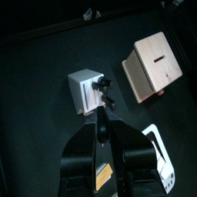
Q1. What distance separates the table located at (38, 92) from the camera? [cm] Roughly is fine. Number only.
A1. 41

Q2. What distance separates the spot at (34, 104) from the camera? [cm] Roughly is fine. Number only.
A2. 39

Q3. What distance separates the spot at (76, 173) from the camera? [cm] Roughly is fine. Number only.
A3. 7

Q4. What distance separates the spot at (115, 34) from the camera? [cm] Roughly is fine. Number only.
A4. 55

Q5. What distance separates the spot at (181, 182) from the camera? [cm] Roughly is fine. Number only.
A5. 46

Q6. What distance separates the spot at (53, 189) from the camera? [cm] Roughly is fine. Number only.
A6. 35

